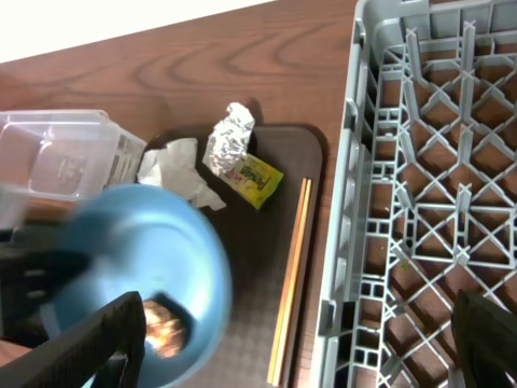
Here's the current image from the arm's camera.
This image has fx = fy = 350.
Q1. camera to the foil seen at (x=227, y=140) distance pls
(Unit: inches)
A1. 18.7 inches from the camera.

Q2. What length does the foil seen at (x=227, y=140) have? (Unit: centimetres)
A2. Best guess, 9.9 centimetres.

